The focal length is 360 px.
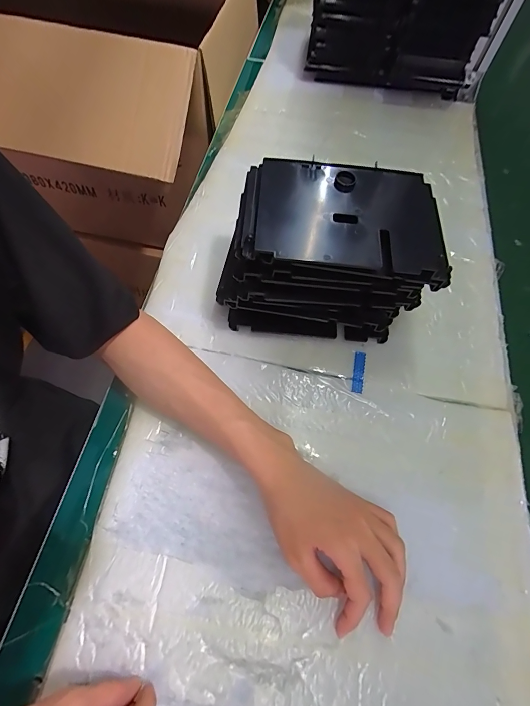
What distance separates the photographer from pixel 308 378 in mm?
393

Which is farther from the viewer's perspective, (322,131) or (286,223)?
(322,131)

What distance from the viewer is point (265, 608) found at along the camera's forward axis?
300mm

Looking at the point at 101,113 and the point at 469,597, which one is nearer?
the point at 469,597

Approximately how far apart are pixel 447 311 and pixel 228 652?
40.7 centimetres

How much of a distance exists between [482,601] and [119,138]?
2.466ft

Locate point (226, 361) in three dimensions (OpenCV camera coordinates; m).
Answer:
(-0.043, 0.009, 0.402)

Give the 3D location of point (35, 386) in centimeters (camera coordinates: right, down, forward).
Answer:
(-26.2, 3.9, 41.2)

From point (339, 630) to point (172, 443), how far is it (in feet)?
0.698

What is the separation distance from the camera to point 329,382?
0.392m

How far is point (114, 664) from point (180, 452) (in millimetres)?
166

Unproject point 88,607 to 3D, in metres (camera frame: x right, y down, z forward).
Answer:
(-0.145, 0.210, 0.298)

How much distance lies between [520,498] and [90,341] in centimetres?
42.2

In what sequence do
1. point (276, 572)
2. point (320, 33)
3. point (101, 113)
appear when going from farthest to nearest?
point (320, 33) > point (101, 113) > point (276, 572)

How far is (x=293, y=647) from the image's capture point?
11.40 inches

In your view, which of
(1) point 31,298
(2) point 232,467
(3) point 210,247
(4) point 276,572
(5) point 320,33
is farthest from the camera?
(5) point 320,33

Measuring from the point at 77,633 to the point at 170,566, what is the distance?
0.082m

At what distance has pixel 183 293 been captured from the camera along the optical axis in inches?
17.33

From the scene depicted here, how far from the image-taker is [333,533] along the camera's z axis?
0.277m

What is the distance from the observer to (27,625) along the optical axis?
11.76 inches

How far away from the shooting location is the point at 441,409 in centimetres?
38.4

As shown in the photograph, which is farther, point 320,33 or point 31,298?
point 320,33

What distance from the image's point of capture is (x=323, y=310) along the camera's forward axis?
37.1 cm
